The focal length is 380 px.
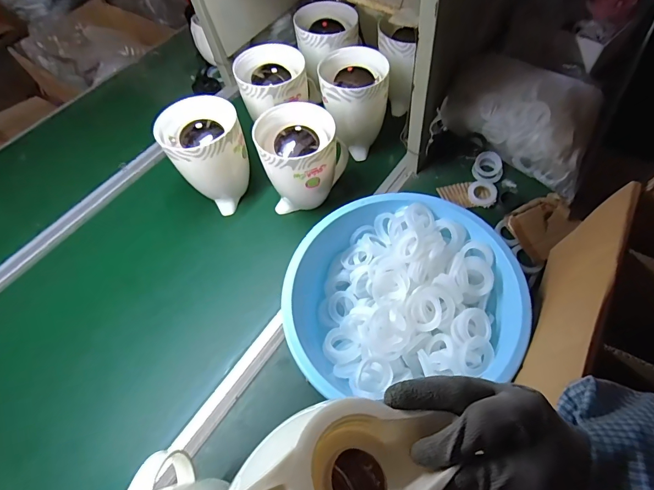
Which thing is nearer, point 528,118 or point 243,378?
point 243,378

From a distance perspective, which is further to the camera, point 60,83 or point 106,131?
point 60,83

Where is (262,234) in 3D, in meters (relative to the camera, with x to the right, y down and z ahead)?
(-0.140, -0.024, 0.875)

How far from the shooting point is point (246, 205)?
87.6 centimetres

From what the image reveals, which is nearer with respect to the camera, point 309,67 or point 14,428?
point 14,428

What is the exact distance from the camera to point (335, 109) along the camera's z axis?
806 mm

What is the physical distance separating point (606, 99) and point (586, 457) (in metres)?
1.075

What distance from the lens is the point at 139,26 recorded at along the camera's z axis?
1.810 metres

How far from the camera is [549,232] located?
29.02 inches

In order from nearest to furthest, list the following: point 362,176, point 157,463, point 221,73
point 157,463
point 362,176
point 221,73

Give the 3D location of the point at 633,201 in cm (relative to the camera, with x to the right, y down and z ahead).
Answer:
(41.2, -5.8, 46.7)

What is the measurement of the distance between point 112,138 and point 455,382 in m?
1.233

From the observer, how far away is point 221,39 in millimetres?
990

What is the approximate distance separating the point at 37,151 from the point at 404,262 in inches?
40.65

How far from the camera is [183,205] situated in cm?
87.7

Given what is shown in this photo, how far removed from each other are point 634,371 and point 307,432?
0.360 m

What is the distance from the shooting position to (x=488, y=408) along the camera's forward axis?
232 mm

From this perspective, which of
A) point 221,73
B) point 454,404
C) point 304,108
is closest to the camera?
point 454,404

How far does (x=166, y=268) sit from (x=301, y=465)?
695 mm

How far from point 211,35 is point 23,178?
0.601 meters

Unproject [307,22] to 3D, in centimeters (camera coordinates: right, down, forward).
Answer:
(-4.3, -54.0, 92.9)

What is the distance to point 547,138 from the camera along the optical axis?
2.468ft

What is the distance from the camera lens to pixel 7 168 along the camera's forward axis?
3.402 ft
